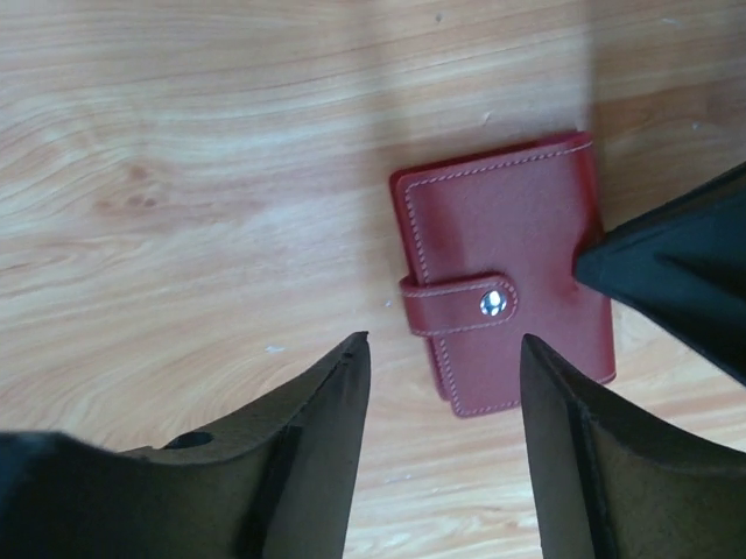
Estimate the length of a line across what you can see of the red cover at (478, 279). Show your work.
True size ≈ 6.5 cm
Opposite edges: (402, 290), (571, 267)
Apparent size = sqrt((571 - 402)^2 + (290 - 267)^2) = 171 px
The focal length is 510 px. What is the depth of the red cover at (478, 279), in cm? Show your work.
Distance = focal length * true size / apparent size = 510 * 6.5 / 171 = 19.4 cm
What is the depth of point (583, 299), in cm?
20.0
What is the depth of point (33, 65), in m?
0.169
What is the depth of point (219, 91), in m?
0.177
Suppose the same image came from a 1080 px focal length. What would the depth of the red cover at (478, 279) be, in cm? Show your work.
Distance = focal length * true size / apparent size = 1080 * 6.5 / 171 = 41.1 cm
